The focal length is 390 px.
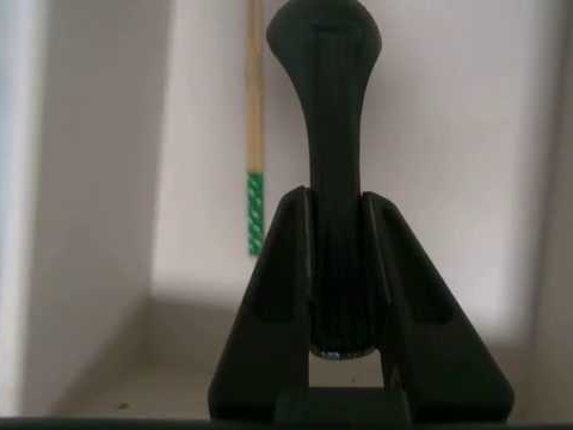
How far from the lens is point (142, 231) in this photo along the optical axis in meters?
0.329

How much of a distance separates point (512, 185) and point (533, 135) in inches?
1.80

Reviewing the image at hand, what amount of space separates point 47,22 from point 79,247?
0.132m

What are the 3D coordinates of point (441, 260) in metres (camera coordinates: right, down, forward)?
(0.127, 0.038, 0.314)

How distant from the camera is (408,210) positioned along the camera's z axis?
318 mm

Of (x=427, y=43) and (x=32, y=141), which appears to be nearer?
(x=32, y=141)

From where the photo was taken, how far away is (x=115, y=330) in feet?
0.999

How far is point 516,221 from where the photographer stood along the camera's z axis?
0.307 meters

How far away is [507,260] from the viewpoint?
30.8cm

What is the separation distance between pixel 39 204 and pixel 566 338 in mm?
344

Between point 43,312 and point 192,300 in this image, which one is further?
point 192,300

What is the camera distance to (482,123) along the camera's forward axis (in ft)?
1.028

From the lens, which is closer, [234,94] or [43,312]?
[43,312]

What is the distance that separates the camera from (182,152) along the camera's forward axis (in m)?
0.345

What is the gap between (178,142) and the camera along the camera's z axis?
0.344 m

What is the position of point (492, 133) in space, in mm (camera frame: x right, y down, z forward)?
(170, -68, 312)

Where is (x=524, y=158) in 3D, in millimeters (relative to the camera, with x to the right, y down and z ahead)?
(195, -47, 309)

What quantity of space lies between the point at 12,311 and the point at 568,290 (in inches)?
13.73

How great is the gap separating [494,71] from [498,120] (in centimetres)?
4.0

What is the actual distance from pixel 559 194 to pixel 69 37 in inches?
13.90

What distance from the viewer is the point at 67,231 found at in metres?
0.245
